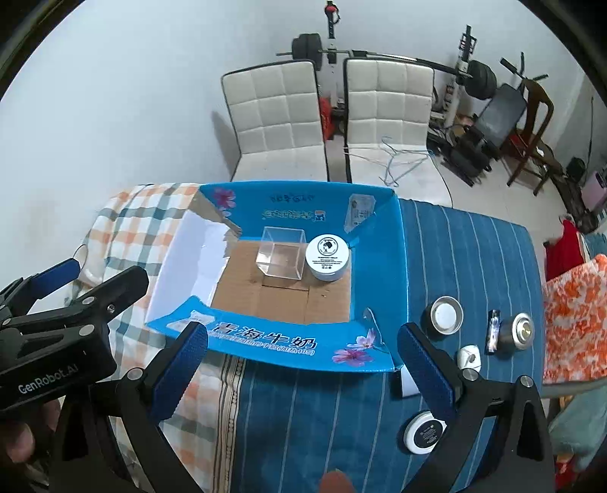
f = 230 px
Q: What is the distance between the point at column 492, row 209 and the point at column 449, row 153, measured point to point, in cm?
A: About 52.2 centimetres
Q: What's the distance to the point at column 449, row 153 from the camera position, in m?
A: About 1.353 metres
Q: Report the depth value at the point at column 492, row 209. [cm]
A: About 122.2 centimetres
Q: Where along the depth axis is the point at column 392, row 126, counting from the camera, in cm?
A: About 87.7 centimetres
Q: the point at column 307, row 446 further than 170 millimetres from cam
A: Yes
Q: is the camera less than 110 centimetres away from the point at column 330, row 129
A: No
